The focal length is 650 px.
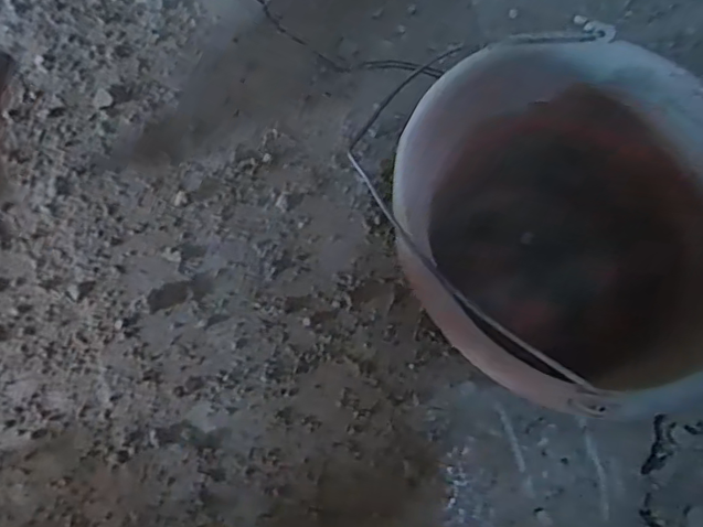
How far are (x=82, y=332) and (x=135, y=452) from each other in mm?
109

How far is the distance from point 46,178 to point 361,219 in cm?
27.7

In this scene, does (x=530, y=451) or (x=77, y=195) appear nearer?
(x=530, y=451)

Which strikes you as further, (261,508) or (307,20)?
(307,20)

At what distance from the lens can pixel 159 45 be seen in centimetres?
59.7

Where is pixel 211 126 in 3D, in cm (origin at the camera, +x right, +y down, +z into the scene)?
(-12.3, -12.1, 57.9)

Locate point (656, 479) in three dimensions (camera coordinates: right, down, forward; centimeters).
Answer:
(24.0, 17.0, 51.0)

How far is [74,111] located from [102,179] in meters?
0.068

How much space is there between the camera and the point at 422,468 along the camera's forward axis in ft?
1.686

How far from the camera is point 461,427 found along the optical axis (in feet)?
1.707

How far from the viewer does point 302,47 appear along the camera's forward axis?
0.591 meters

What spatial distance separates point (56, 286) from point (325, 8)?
1.115 feet

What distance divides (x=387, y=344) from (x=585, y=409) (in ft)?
0.722

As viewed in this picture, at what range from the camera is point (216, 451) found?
525 millimetres

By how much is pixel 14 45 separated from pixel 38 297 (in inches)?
9.17

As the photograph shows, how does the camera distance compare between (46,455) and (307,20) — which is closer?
(46,455)

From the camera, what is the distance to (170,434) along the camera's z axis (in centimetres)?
52.9

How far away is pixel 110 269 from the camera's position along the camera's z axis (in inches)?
22.02

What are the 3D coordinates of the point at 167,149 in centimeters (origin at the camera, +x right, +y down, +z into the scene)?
(-16.1, -10.0, 57.7)

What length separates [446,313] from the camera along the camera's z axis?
1.179 ft

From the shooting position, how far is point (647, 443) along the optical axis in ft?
1.685
